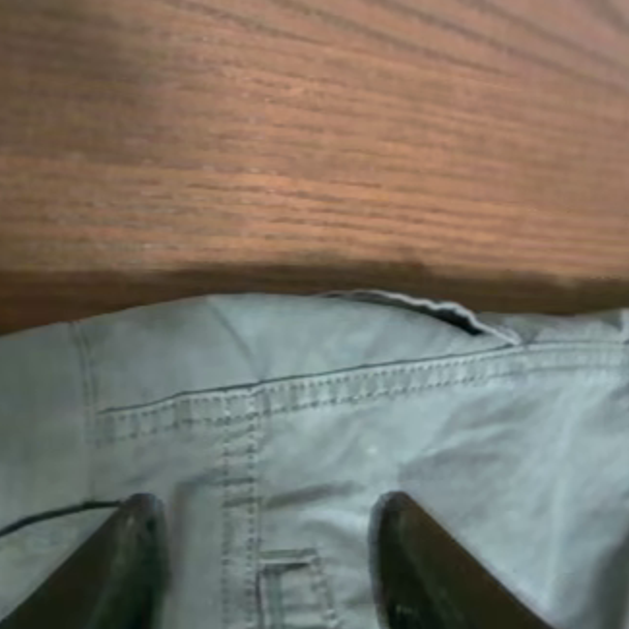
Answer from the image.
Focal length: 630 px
- Forward gap along the gripper's axis between gripper tips and the shorts located at column 459, row 459?
- 107 mm more.
- left shift needed to align gripper with the shorts located at column 459, row 459? Answer yes or no.
- no
